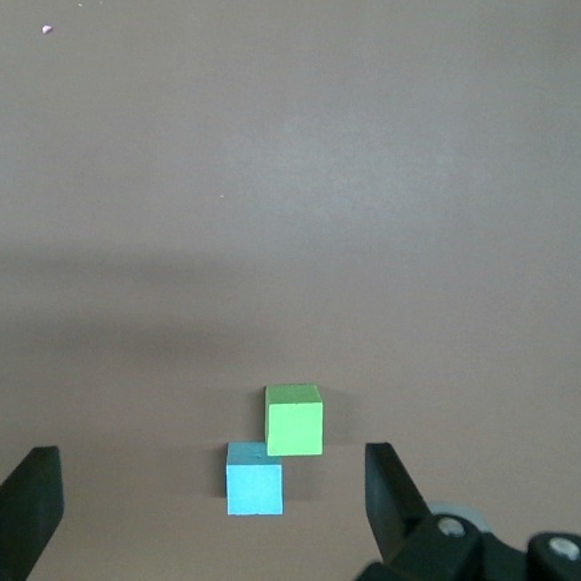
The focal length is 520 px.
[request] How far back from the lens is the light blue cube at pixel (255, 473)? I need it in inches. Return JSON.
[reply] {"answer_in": 22.3}
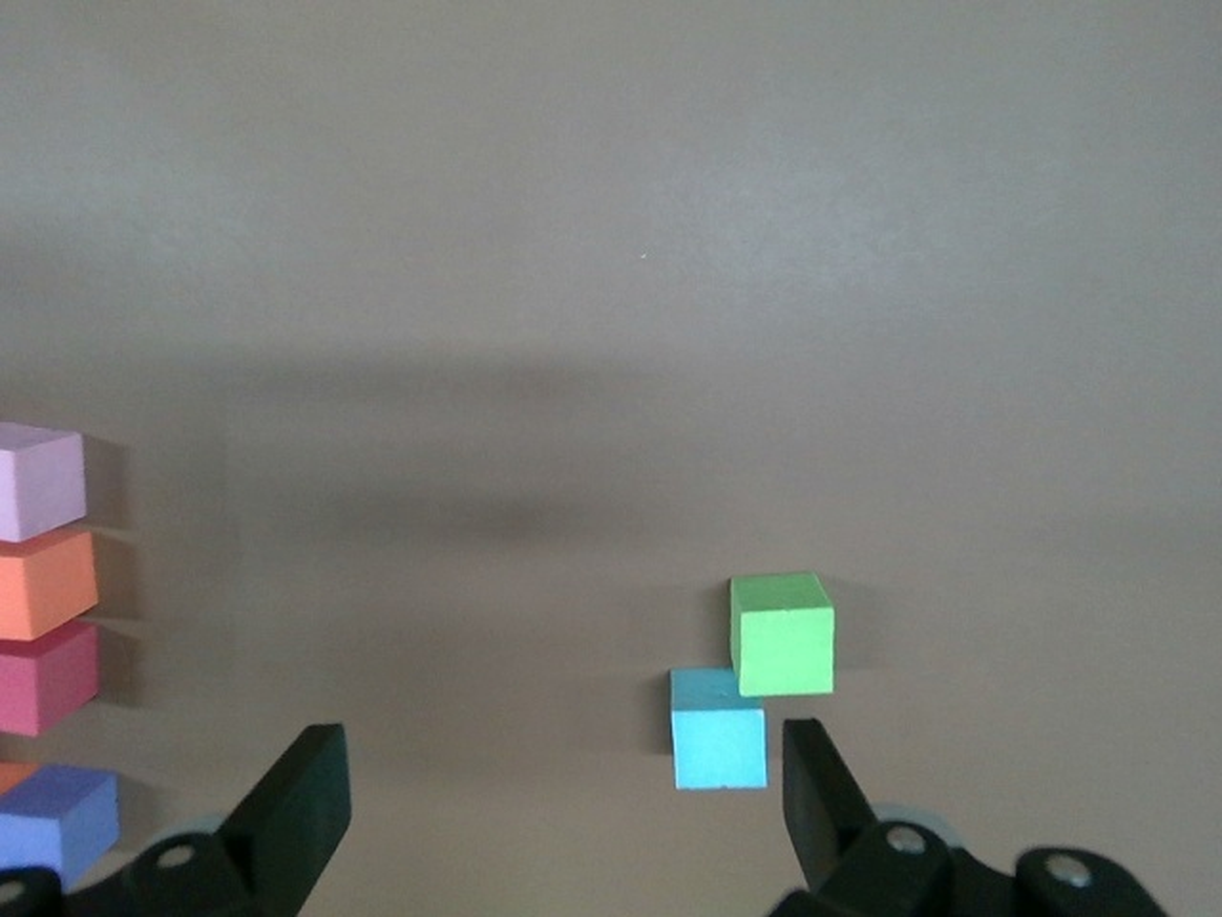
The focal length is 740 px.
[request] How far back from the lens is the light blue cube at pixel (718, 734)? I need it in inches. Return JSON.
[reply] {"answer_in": 19.3}
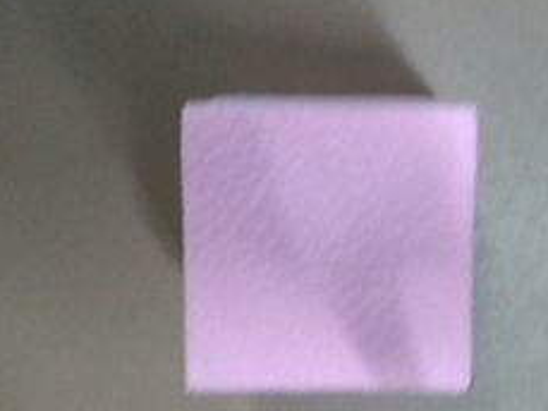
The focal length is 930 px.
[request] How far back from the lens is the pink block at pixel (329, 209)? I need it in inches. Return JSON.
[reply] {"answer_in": 7.4}
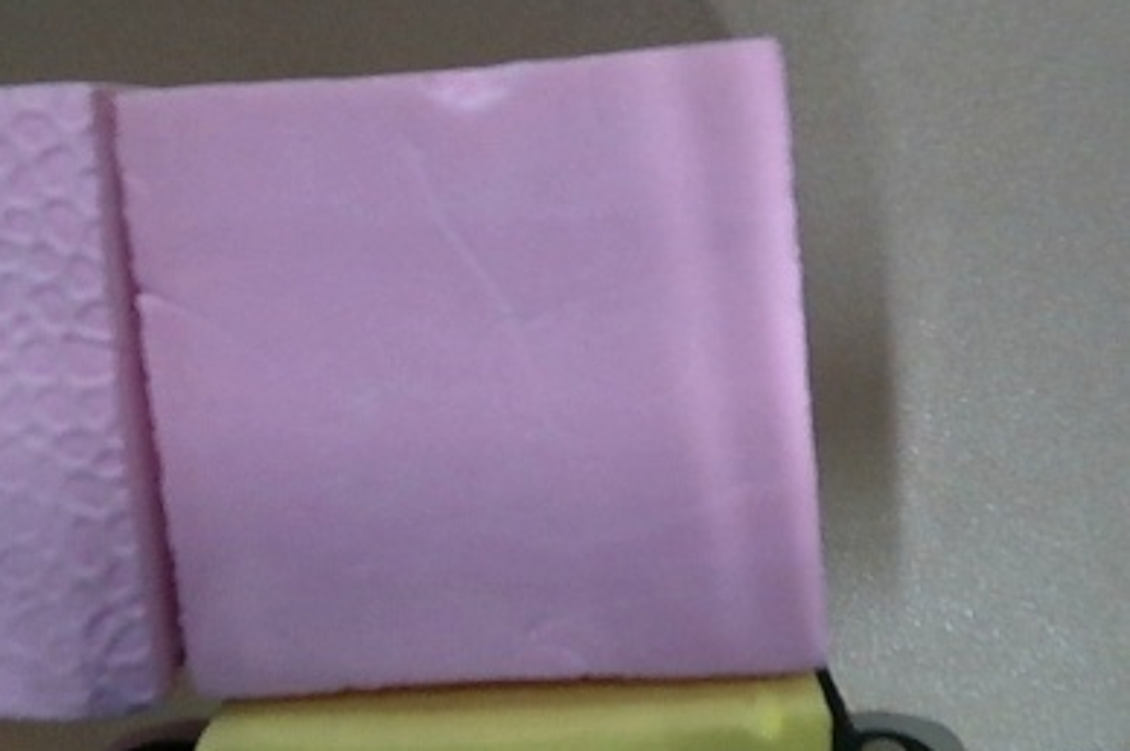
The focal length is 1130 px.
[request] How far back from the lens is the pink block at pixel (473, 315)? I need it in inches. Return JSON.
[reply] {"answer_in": 4.1}
